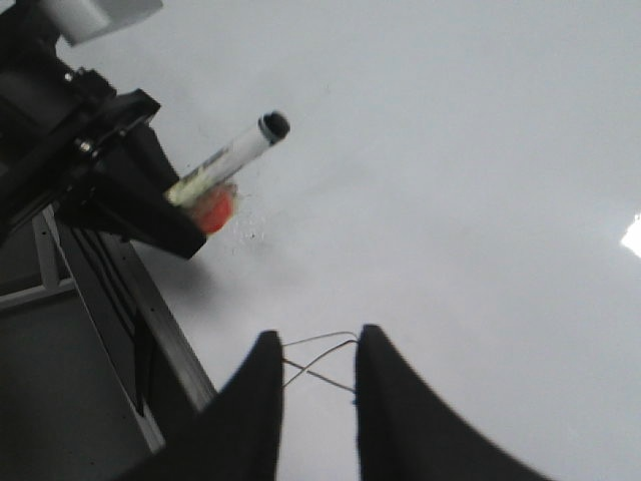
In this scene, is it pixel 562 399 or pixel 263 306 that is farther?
pixel 263 306

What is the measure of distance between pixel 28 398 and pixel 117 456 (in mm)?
286

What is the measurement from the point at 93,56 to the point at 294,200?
0.341 m

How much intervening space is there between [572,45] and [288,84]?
22.2cm

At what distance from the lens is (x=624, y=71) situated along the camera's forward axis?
31.6cm

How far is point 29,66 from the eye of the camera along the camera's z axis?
239mm

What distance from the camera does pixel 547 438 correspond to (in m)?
0.266

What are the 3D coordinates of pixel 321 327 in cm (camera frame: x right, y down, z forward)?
(-0.2, 6.7, 34.0)

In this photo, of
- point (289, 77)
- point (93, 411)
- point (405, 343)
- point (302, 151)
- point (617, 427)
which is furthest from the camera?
point (93, 411)

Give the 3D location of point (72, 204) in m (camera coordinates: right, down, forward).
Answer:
(-0.133, -0.013, 0.260)

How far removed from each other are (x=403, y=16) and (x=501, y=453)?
0.400 meters

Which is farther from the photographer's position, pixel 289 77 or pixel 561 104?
pixel 289 77

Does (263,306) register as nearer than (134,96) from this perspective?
No

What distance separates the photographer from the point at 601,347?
10.64 inches

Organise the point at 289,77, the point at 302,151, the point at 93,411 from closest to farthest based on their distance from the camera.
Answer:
the point at 302,151 < the point at 289,77 < the point at 93,411

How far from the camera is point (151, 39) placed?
0.534 metres

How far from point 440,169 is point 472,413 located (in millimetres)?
160

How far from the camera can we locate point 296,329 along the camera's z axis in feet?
1.134

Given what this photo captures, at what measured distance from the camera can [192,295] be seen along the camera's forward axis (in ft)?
1.275

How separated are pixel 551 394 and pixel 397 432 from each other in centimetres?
23.3

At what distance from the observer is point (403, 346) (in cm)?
31.3

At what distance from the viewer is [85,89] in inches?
9.82

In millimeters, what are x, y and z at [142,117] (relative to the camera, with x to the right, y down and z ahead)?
(-108, -67, 294)
